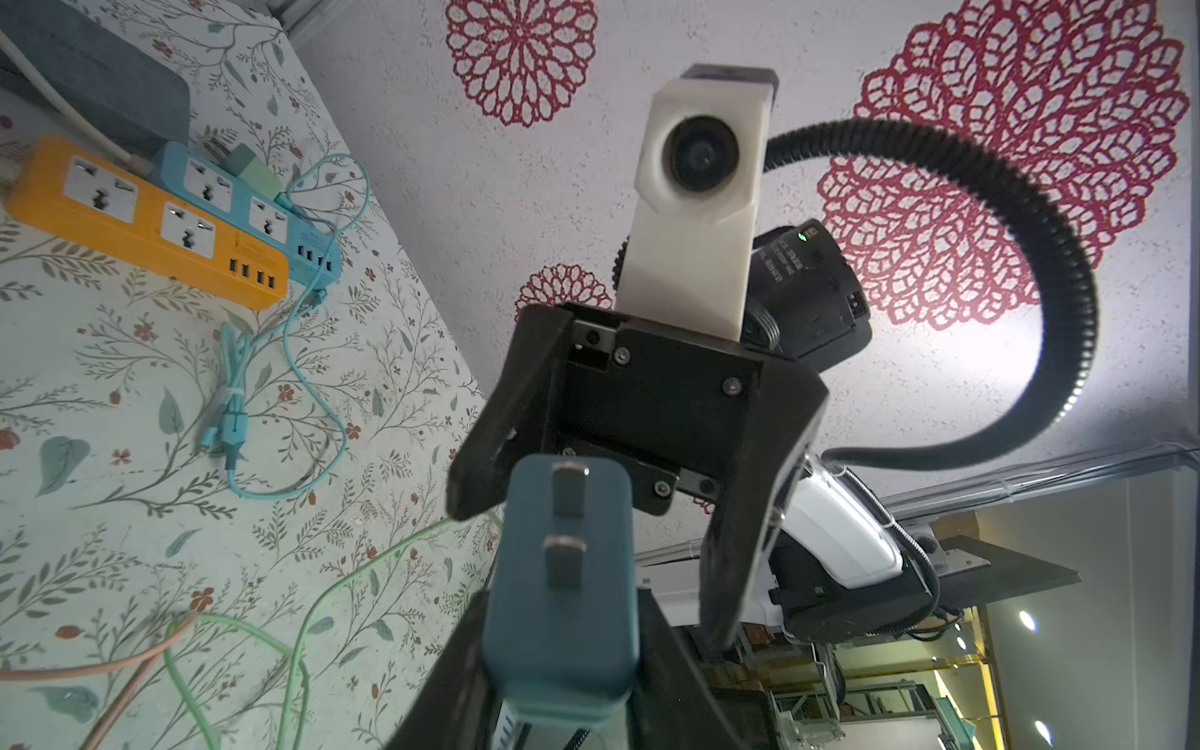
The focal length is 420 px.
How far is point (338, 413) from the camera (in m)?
0.429
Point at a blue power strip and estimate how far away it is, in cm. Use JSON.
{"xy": [185, 175], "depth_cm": 33.5}
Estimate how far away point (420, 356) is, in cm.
57.2
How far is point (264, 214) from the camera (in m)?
0.388
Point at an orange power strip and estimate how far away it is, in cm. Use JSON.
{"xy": [77, 196], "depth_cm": 26.7}
